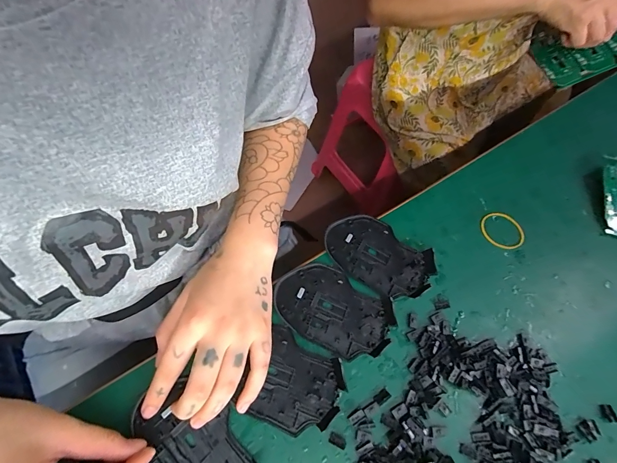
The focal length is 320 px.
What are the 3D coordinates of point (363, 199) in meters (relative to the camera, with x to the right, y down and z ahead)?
(0.184, -0.105, 1.065)

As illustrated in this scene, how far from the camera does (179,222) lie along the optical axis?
23.2cm

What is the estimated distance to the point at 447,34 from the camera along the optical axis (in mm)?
577

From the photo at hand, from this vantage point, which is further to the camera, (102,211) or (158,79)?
(102,211)

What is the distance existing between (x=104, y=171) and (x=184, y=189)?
0.160 ft

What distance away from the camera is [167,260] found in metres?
0.300

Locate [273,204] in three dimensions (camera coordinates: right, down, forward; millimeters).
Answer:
(-37, -28, 332)

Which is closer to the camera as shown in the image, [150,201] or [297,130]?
[150,201]

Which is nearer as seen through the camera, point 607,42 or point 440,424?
point 440,424

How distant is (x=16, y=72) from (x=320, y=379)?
0.282 meters

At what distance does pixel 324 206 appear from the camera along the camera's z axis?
139.2 cm

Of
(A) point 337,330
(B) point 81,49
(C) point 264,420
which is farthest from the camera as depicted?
(A) point 337,330

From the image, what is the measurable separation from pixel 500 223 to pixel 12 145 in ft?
1.378

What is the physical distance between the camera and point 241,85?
0.226m

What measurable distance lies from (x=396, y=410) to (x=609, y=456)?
0.604ft

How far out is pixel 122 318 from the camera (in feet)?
1.118

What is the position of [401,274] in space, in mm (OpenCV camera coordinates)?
(97, 45, 332)

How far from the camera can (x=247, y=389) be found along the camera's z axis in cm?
26.3

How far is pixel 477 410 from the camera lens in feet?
0.925

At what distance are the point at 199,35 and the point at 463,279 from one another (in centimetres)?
31.6

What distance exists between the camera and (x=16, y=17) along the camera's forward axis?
12.2 centimetres

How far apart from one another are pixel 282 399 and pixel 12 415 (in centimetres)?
18.9

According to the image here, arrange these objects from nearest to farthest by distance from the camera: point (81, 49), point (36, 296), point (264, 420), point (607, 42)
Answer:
point (81, 49)
point (36, 296)
point (264, 420)
point (607, 42)
